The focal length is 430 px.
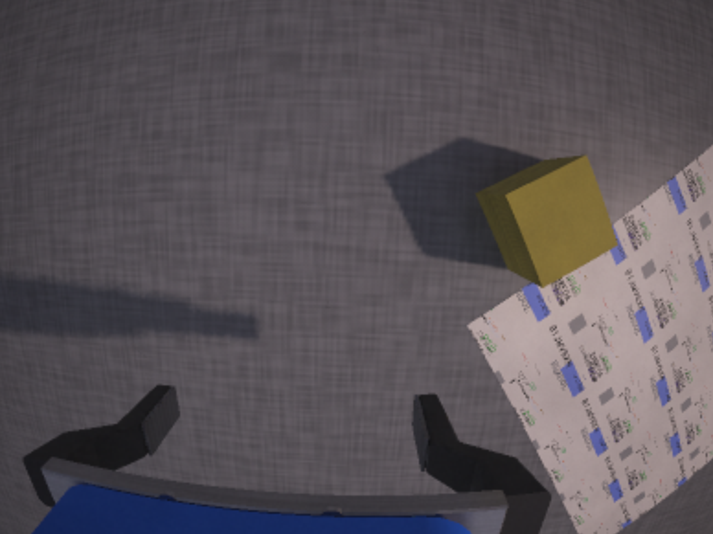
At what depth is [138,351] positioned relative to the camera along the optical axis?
19.2cm

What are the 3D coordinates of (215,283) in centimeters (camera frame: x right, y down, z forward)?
(-6.4, 0.7, 18.7)

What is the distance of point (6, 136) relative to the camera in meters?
0.170

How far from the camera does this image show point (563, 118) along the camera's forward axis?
0.176 metres

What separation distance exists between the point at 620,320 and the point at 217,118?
0.220m

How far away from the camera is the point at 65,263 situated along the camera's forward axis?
18.3cm

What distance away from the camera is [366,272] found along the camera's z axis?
0.187 meters

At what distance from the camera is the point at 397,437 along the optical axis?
0.664ft

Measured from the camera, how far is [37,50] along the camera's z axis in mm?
163

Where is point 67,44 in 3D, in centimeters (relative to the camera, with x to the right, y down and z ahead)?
(-14.6, -11.6, 16.3)

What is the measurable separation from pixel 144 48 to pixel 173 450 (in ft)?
0.679

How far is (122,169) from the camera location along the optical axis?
0.579 feet

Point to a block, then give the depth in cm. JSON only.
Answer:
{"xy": [548, 219], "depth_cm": 14.6}

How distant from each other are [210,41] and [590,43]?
18.0cm
